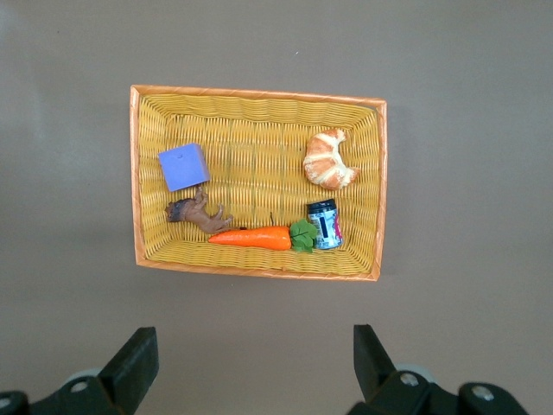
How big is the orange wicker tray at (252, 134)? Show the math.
Physical size ~ 39.4 cm
Edge pixels: (132, 177), (386, 190)
Size in the image = sqrt((386 - 132)**2 + (190 - 177)**2) = 254 px
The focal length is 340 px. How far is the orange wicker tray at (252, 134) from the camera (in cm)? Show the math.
Distance = focal length * physical size / size in the image = 340 * 39.4 / 254 = 52.7 cm
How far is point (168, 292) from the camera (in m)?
0.598
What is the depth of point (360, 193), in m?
0.564
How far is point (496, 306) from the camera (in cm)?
59.6
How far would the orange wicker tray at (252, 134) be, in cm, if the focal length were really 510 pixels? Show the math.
Distance = focal length * physical size / size in the image = 510 * 39.4 / 254 = 79.1 cm
